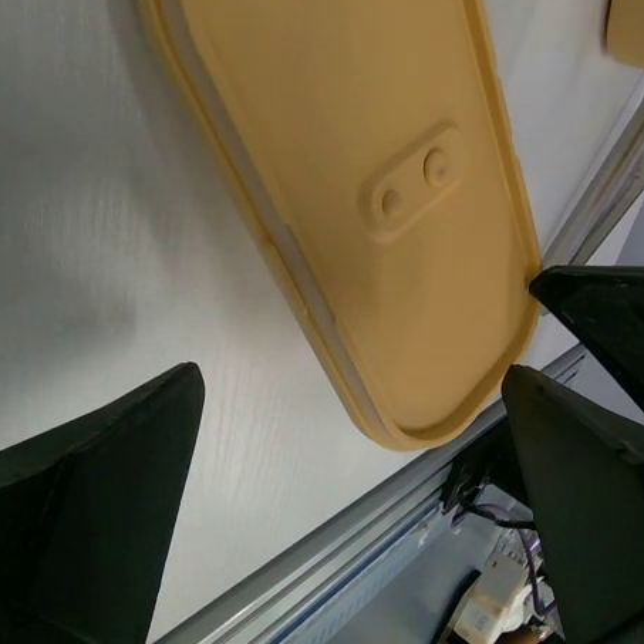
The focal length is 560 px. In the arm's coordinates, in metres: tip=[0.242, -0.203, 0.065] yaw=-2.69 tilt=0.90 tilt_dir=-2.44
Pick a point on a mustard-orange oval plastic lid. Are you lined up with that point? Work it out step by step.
Mustard-orange oval plastic lid: at (337, 81)
Spot straight below the gripper: (305, 348)
Error right in the picture ≈ 0.031 m
Error up in the picture ≈ 0.065 m
Picture right, in the arm's axes = (cos(yaw), sin(yaw)) = (cos(-2.69), sin(-2.69)) = (-0.900, -0.436)
Picture up, in the arm's axes = (-sin(yaw), cos(yaw)) = (0.436, -0.900)
Move = error right × picture right + error up × picture up = 0.031 × (-0.900, -0.436) + 0.065 × (0.436, -0.900) = (0.000, -0.072) m
New position = tip + move = (0.242, -0.203) + (0.000, -0.072) = (0.242, -0.275) m
Distance to move = √(0.000² + (-0.072)²) = 0.072 m
Lined up (within 0.02 m)? 0.072 ≥ 0.02, so no
